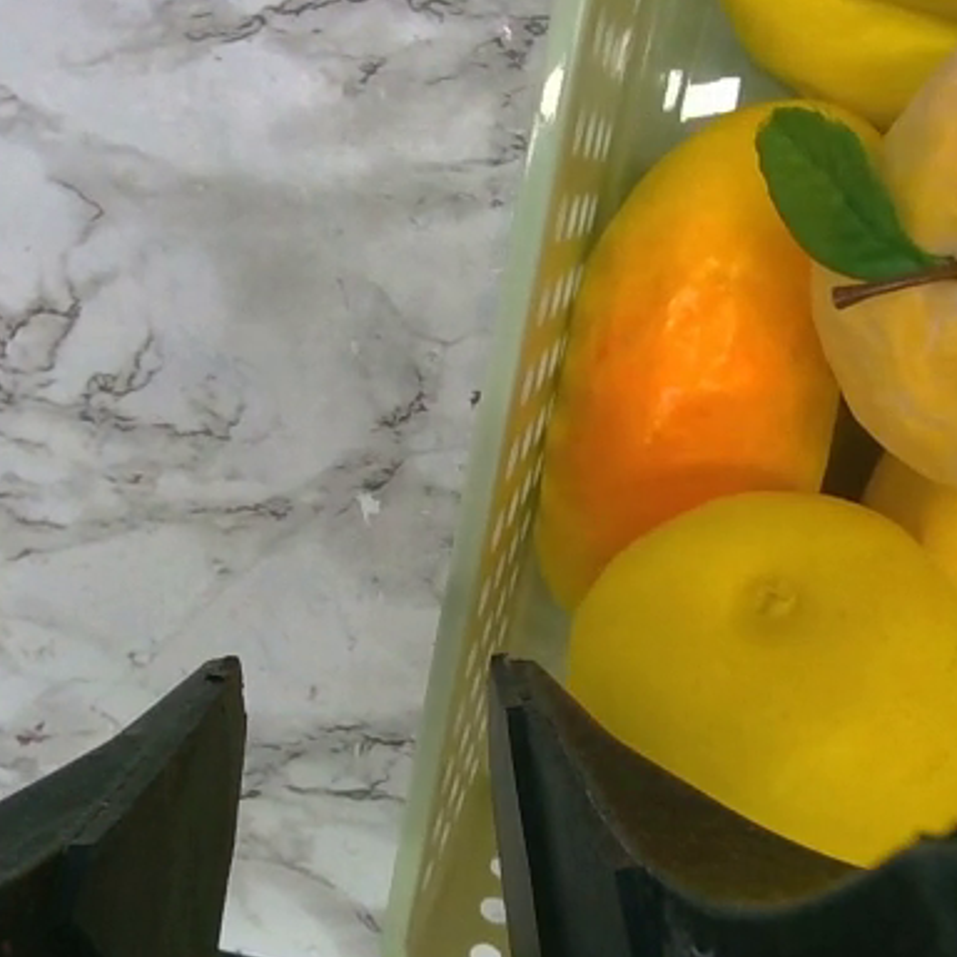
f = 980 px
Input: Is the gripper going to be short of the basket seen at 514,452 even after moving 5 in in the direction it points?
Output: Nope.
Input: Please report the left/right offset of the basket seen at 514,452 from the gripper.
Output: Right 1.1 in.
